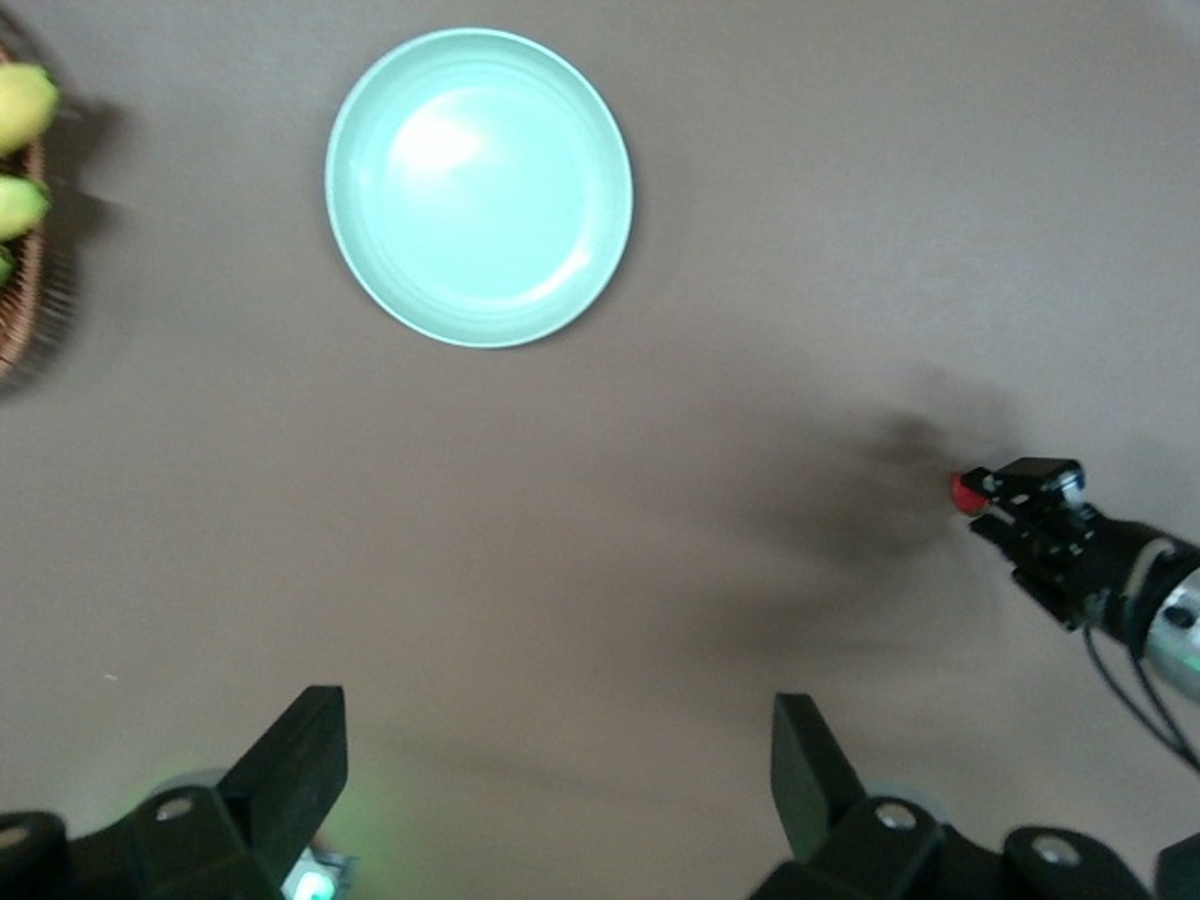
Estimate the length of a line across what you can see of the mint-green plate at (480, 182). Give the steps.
Physical span ≈ 19.8 cm
Edge pixels: (327, 187), (630, 187)
Span in the image = 630 - 327 = 303 px
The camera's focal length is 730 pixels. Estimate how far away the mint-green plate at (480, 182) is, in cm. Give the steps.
Distance = focal length × physical span / span in the image = 730 × 19.8 / 303 = 47.7 cm
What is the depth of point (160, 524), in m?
0.556
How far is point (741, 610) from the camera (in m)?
0.617
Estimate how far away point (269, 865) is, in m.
0.115
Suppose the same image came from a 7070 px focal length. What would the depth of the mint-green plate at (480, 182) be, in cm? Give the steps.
Distance = focal length × physical span / span in the image = 7070 × 19.8 / 303 = 462.0 cm
